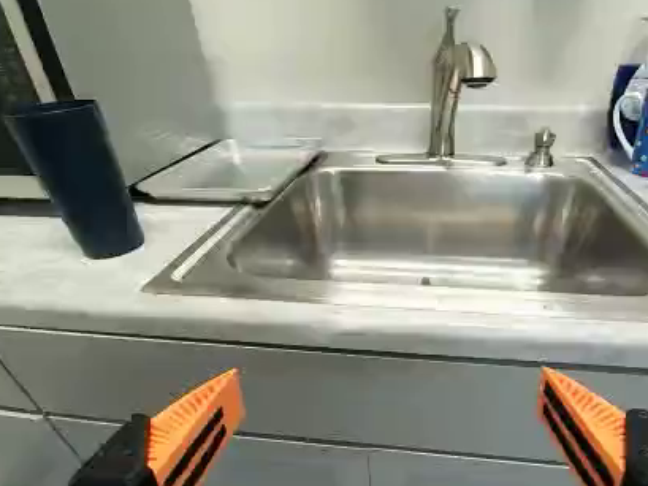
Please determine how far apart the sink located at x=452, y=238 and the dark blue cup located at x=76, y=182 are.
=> 57.9 centimeters
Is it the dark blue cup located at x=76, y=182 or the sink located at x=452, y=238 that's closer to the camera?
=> the dark blue cup
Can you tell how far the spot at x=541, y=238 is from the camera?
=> 66.0 centimeters
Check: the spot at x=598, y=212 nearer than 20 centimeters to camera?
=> no
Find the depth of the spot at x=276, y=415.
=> 44.2 centimeters
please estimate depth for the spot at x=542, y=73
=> 71.3 centimeters
